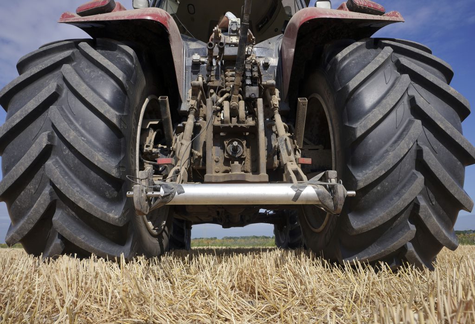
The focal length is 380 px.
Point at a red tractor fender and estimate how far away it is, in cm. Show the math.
Position in the image: (140, 33)
Edges: (65, 12), (182, 54)
Size in pixels = sqrt((182 - 65)^2 + (54 - 12)^2) = 124 px
Real size: about 81.3 cm
Depth = focal length * real size / size in pixels = 380 * 81.3 / 124 = 249.1 cm
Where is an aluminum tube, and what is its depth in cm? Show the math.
Position in the image: (242, 193)
Edges: (127, 195), (328, 193)
Size in pixels = sqrt((328 - 127)^2 + (195 - 193)^2) = 201 px
Real size: about 98.6 cm
Depth = focal length * real size / size in pixels = 380 * 98.6 / 201 = 186.4 cm
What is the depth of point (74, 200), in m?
2.00
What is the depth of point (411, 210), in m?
2.06
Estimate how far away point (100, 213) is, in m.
2.03
